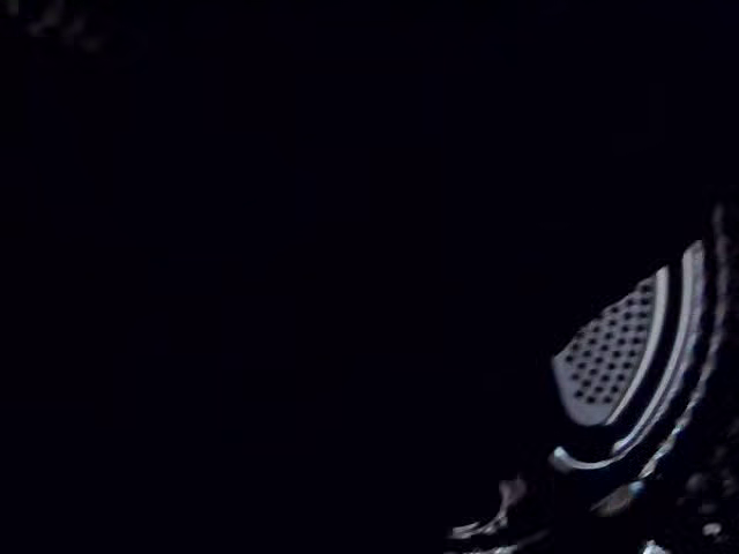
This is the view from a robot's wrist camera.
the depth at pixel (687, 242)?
Around 104 mm.
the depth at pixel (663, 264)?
Around 90 mm.
